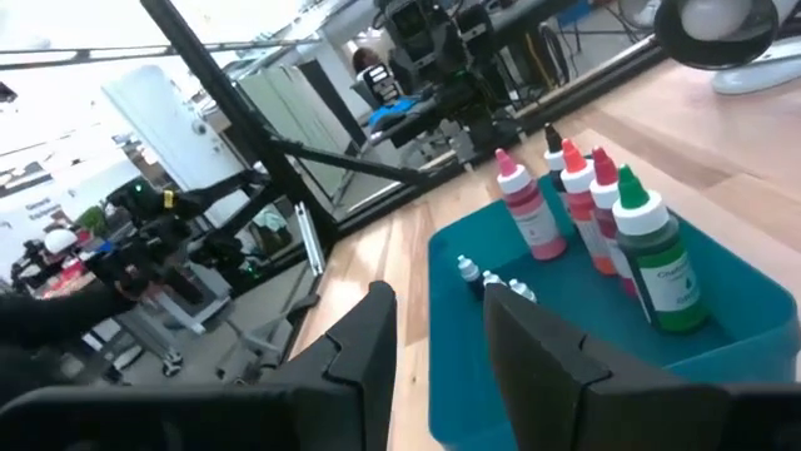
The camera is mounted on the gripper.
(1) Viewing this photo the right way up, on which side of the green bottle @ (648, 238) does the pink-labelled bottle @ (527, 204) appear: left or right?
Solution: left
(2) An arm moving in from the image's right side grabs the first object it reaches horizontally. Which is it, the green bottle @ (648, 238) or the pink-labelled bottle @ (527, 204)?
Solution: the green bottle
